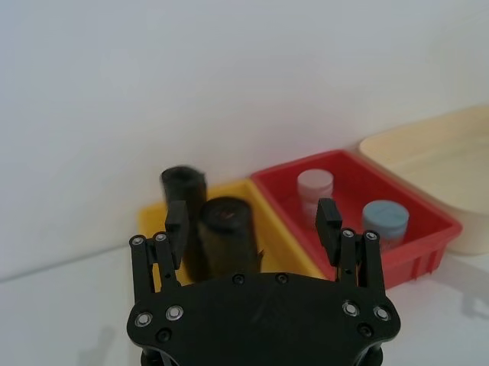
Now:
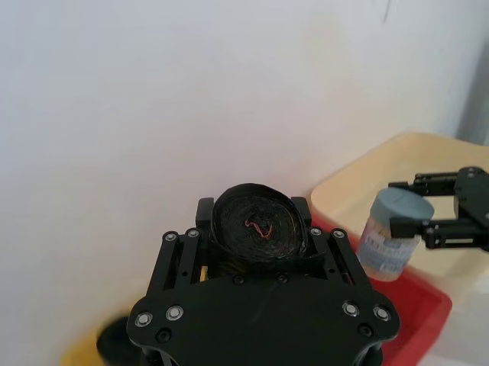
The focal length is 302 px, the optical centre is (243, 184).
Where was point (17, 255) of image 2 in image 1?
[128, 124]
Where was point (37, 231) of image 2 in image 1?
[142, 111]
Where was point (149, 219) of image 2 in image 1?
[216, 125]
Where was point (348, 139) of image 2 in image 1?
[413, 99]
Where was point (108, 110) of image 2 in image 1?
[197, 32]
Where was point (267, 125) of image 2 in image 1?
[325, 68]
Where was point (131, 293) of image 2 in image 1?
hidden
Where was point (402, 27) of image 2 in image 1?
out of view
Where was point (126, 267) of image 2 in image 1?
[195, 159]
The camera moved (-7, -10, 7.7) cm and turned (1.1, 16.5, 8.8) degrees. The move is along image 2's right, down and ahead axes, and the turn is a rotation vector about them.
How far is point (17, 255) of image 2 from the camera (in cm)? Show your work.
Same point in image 1: (128, 124)
Lens distortion: small
Corrected for the turn = (128, 124) rotated by (-1.1, -16.5, -8.8) degrees = (4, 149)
Shift in y = 149 − 255 = -106 px
Pixels from centre = 149 − 184 = -35 px
Depth = (focal length × move down − pixels from centre × move ahead) / shift = (302 × (-10) − (-35) × 7.7) / (-106) = (-3020 − (-269.5)) / (-106) = -2750.5 / (-106) = 25.9 cm
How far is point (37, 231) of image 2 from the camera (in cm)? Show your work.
Same point in image 1: (142, 111)
Lens distortion: small
Corrected for the turn = (142, 111) rotated by (-1.1, -16.5, -8.8) degrees = (21, 132)
Shift in y = 132 − 231 = -99 px
Pixels from centre = 132 − 184 = -52 px
Depth = (focal length × move down − pixels from centre × move ahead) / shift = (302 × (-10) − (-52) × 7.7) / (-99) = (-3020 − (-400.4)) / (-99) = -2619.6 / (-99) = 26.5 cm
